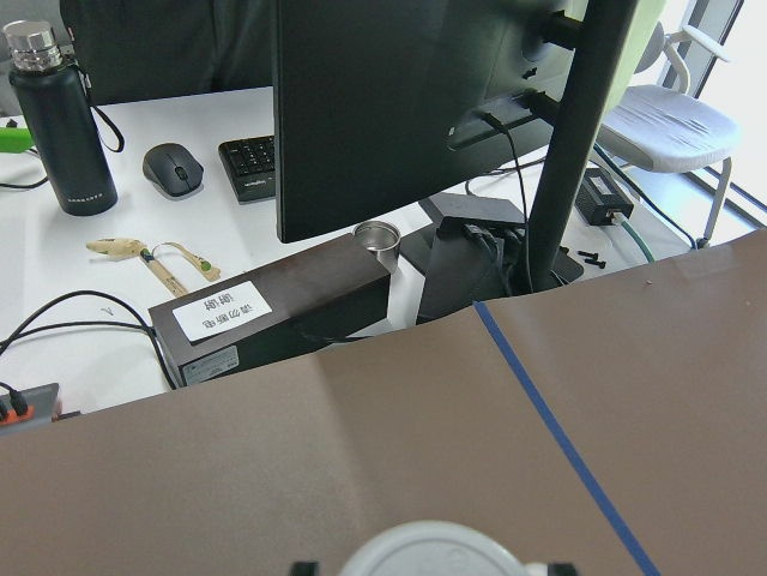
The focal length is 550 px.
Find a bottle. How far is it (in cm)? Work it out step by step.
Pixel: (43, 77)
Endpoints: (29, 128), (88, 104)
Size in pixels = √((88 - 29)² + (128 - 104)²) = 64 px
True size ≈ 7.0 cm
Distance from the camera = focal length · true size / size in pixels = 550 · 7.0 / 64 = 60.2 cm
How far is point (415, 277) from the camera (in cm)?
67.5
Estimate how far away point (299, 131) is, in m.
0.420
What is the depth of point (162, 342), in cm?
50.7
